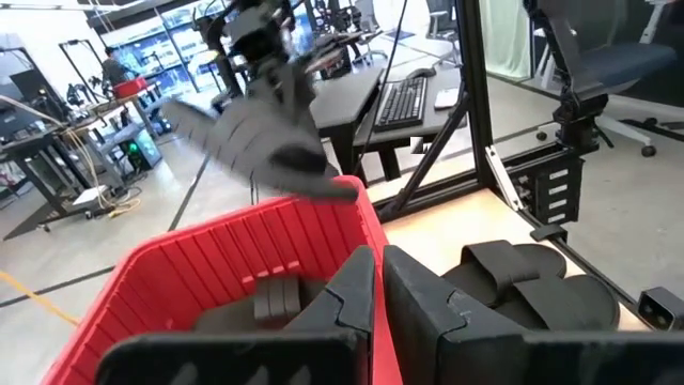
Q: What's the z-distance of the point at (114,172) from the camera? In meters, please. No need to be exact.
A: 4.6 meters.
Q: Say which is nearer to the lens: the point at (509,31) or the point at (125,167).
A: The point at (509,31).
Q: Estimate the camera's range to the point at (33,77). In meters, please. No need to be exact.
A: 4.3 meters.
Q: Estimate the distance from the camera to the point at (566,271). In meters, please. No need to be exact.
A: 0.6 meters.
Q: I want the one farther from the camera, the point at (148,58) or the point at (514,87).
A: The point at (148,58).
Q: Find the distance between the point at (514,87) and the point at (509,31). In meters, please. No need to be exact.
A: 0.8 meters.
